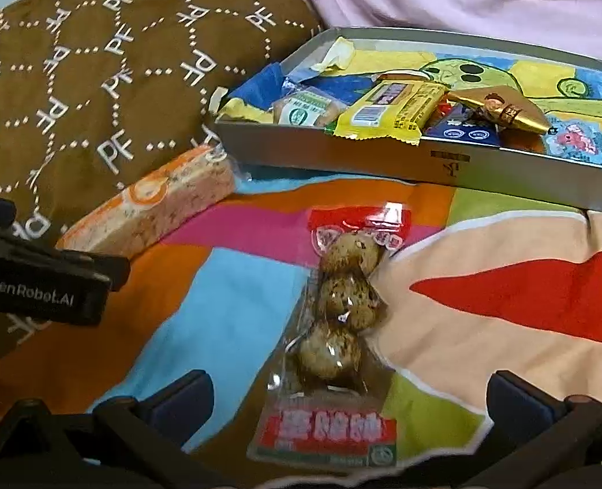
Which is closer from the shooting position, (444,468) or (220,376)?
(444,468)

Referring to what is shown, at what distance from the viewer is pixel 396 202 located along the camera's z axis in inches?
9.76

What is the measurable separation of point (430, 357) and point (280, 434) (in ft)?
0.261

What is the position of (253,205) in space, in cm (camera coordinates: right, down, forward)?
(-3.1, -2.5, 27.5)

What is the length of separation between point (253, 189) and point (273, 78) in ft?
0.370

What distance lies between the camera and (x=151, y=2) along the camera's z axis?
1.234 feet

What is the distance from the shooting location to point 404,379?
0.188 metres

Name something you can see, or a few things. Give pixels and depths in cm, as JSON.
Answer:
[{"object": "bar", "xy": [162, 211], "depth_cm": 25.3}, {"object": "grey shallow box", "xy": [492, 178], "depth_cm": 23.2}, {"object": "bed sheet", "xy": [578, 286], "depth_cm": 18.7}]

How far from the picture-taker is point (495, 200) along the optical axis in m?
0.232

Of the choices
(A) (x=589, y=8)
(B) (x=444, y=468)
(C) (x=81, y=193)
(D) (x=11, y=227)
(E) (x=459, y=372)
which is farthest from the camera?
(A) (x=589, y=8)

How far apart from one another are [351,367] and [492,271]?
0.089 meters

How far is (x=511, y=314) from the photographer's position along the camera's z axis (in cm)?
19.2

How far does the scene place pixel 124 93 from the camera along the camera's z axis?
12.54 inches

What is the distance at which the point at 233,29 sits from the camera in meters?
0.359

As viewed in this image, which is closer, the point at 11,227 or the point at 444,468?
the point at 444,468

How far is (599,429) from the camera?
6.6cm

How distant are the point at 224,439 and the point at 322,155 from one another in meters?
0.183

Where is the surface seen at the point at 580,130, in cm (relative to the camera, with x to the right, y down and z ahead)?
(20.0, -8.7, 25.6)
